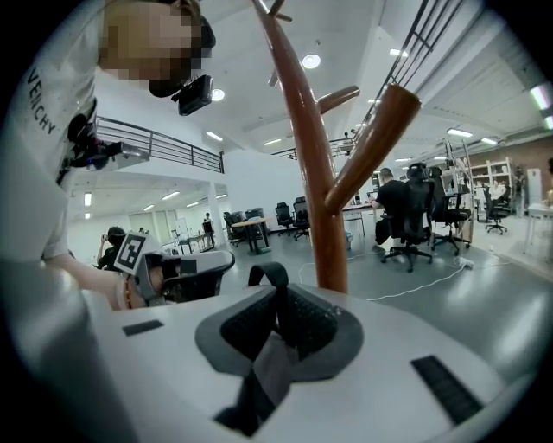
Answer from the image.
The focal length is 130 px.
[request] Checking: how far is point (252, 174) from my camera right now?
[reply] 4.91 meters.
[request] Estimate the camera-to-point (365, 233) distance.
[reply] 2.94 meters.
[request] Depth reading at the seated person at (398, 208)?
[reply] 1.20 meters.
